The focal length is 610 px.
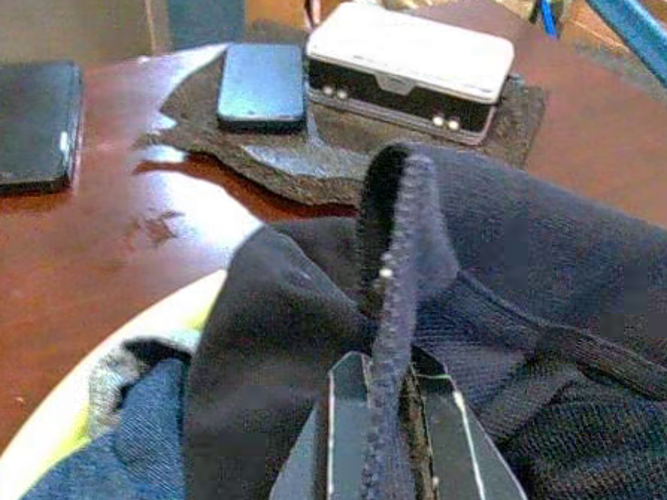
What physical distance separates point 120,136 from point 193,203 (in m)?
0.09

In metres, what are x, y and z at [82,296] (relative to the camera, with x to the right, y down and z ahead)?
(-0.142, 0.027, 0.343)

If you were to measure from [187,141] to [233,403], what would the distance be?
35.2cm

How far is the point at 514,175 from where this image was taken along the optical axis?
11.0cm

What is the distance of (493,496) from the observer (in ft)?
0.22

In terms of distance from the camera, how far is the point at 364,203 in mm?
103

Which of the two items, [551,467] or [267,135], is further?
[267,135]

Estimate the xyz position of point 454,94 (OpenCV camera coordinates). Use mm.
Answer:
(88, -111, 441)

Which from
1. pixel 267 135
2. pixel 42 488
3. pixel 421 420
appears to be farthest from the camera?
pixel 267 135

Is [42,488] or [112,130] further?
[112,130]

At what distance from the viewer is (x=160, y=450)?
15.7 cm

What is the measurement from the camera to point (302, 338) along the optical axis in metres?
0.11

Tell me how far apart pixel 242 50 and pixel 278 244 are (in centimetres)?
41.0

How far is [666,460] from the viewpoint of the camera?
0.09 m

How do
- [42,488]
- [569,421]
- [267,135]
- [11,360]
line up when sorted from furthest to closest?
[267,135], [11,360], [42,488], [569,421]

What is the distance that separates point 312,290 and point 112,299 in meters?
0.26

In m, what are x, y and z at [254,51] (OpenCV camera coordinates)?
(-0.064, -0.160, 0.501)

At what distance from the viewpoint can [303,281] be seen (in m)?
0.12

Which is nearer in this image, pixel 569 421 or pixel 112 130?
pixel 569 421

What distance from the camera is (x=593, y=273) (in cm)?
11.5

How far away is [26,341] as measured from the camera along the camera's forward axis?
31.9cm

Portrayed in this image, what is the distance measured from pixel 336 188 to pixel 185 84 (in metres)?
0.16

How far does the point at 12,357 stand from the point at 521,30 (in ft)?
1.89
